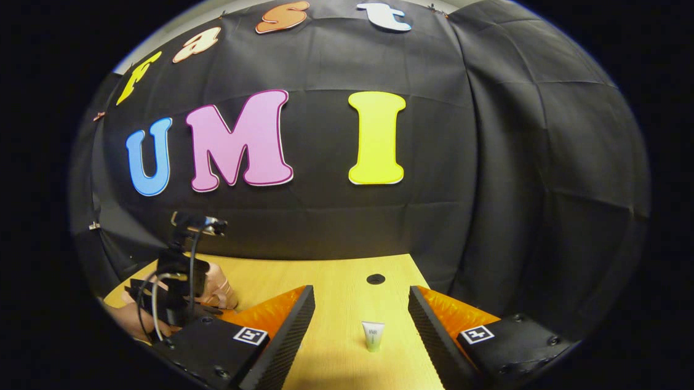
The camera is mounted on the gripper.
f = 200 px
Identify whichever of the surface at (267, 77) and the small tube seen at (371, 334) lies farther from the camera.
The surface at (267, 77) is the more distant one.
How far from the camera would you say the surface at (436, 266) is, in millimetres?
Its depth is about 687 mm.
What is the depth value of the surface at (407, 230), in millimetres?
Close to 636 mm.
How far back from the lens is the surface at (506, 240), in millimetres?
The camera is 489 mm from the surface at (506, 240).
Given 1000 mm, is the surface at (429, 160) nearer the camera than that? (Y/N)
Y.
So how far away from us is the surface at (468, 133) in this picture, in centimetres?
The depth is 57.8 cm.
